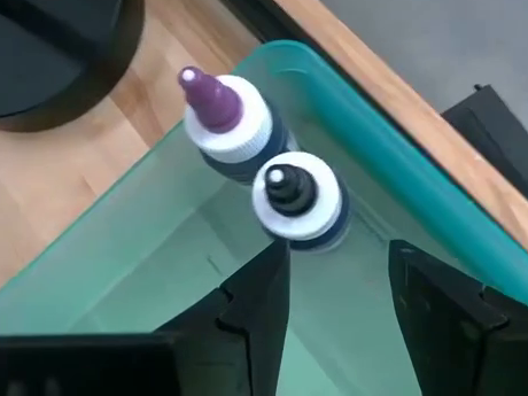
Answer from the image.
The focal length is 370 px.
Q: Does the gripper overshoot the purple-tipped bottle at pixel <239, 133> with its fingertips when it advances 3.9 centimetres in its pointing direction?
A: yes
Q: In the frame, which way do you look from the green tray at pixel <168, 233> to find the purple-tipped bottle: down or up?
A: up
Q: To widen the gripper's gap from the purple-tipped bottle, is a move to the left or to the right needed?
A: right
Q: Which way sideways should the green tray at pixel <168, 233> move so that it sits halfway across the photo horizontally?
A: right
